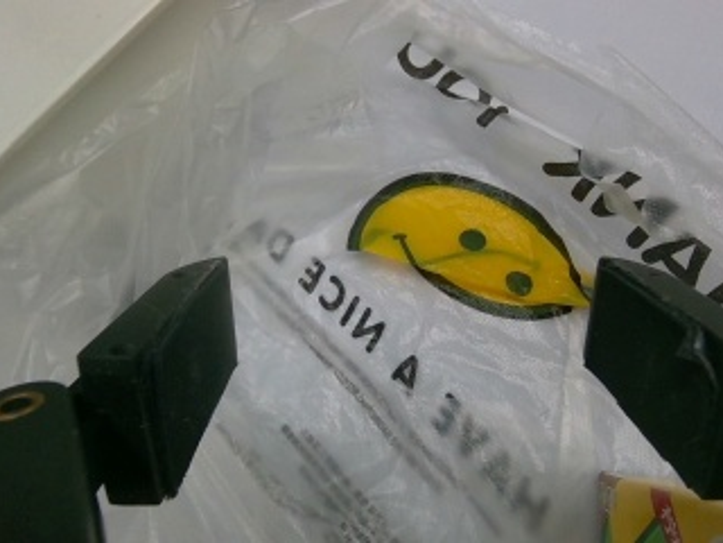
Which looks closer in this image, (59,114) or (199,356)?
(199,356)

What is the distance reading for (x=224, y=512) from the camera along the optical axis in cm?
19.8

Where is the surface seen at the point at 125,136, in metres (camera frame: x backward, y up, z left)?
(-0.192, 0.052, 0.091)

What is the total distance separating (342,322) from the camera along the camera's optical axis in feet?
0.71

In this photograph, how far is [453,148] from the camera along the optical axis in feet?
0.76

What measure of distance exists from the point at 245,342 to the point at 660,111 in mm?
185

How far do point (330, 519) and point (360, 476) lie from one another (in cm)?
1.9

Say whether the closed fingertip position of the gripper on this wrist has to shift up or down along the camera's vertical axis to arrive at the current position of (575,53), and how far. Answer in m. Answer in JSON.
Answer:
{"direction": "up", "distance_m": 0.081}

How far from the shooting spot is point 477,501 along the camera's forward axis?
185 mm

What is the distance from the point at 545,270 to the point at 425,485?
0.10m

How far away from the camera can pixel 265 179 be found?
23.8 centimetres

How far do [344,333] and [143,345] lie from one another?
14.9 cm

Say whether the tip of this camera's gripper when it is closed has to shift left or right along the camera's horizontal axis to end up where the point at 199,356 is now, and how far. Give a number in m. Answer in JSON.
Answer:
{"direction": "left", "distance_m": 0.041}

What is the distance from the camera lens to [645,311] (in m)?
0.08

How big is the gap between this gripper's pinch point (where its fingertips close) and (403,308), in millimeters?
102

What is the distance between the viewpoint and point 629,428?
0.597 feet

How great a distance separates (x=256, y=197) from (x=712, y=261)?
0.19m

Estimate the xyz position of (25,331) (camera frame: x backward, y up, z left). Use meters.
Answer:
(-0.175, -0.021, 0.116)

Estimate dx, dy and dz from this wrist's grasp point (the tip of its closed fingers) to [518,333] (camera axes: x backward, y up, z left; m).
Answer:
(-0.089, -0.019, -0.051)

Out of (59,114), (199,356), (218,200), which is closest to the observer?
(199,356)

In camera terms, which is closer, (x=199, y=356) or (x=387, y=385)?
(x=199, y=356)

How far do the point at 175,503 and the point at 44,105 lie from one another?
0.524 ft

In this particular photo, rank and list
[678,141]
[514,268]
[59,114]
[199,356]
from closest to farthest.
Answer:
1. [199,356]
2. [678,141]
3. [59,114]
4. [514,268]

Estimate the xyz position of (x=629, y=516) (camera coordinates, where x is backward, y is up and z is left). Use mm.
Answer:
(-148, -76, -83)

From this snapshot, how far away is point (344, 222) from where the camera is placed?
0.23 meters

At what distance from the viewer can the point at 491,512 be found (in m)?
0.18

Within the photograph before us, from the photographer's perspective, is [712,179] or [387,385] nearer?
[712,179]
